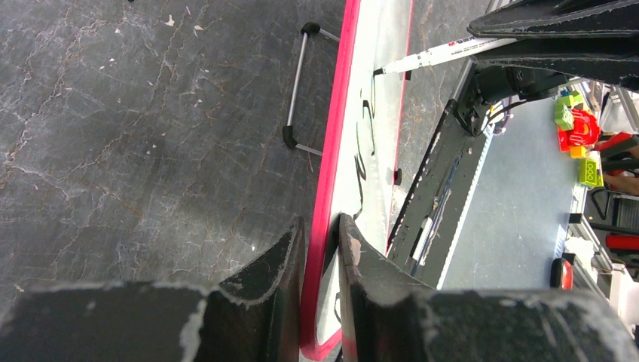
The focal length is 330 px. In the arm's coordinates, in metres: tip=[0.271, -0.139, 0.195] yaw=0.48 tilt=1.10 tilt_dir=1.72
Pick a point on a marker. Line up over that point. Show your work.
Marker: at (469, 45)
Where the gripper would land: (214, 223)
Offset right in the image ≈ 0.084 m
Offset up in the image ≈ 0.099 m
Image right, in the arm's axes = (cos(yaw), sin(yaw)) = (cos(0.48), sin(0.48)) = (0.887, 0.462)
Image up, in the arm's axes = (-sin(yaw), cos(yaw)) = (-0.462, 0.887)
Move = offset right × image right + offset up × image up = 0.084 × (0.887, 0.462) + 0.099 × (-0.462, 0.887) = (0.029, 0.127) m
Target = tip + move = (0.271, -0.139) + (0.029, 0.127) = (0.300, -0.012) m
Length of the move = √(0.029² + 0.127²) = 0.130 m
Lined up already (within 0.02 m)? 0.130 ≥ 0.02, so no
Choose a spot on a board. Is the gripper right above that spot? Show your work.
Board: at (344, 173)
Where the gripper would land: (214, 223)
Offset right in the image ≈ 0.004 m
Offset up in the image ≈ 0.021 m
Image right, in the arm's axes = (cos(yaw), sin(yaw)) = (cos(0.48), sin(0.48)) = (0.887, 0.462)
Image up, in the arm's axes = (-sin(yaw), cos(yaw)) = (-0.462, 0.887)
Move = offset right × image right + offset up × image up = 0.004 × (0.887, 0.462) + 0.021 × (-0.462, 0.887) = (-0.006, 0.020) m
Target = tip + move = (0.271, -0.139) + (-0.006, 0.020) = (0.265, -0.119) m
Length of the move = √((-0.006)² + 0.020²) = 0.021 m
Lined up (within 0.02 m)? 0.021 ≥ 0.02, so no
